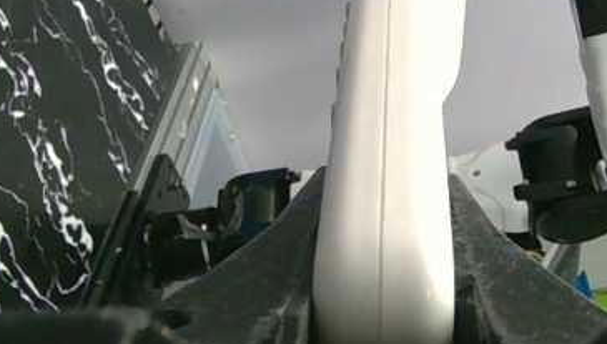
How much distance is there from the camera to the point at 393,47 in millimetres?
116

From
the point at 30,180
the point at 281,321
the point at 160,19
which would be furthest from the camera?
the point at 160,19

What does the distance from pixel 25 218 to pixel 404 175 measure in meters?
0.473

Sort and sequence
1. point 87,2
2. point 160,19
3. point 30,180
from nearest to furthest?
1. point 30,180
2. point 87,2
3. point 160,19

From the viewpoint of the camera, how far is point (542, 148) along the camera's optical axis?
558 millimetres

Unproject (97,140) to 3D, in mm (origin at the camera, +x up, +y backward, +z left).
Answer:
(28, -625, 169)

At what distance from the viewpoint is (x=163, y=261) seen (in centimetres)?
65.5

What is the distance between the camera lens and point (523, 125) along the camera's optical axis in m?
0.909

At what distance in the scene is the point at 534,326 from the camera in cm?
7.1

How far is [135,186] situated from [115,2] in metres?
0.173

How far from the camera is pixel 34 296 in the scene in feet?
1.700

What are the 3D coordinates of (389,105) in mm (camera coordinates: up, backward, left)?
(10, -103, -13)

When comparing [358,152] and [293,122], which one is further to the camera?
[293,122]

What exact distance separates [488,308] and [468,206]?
0.040 meters

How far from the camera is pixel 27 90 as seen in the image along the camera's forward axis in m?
0.540

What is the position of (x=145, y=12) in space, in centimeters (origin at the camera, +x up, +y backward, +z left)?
(16.5, -75.2, 16.0)

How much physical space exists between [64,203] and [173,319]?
1.693 ft

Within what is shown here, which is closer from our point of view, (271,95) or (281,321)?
(281,321)

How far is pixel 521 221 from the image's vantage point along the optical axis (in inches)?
22.71

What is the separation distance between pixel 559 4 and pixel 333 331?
78.1 centimetres

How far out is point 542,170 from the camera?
55.5cm

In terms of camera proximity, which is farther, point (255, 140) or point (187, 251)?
point (255, 140)

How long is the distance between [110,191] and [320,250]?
1.872 ft
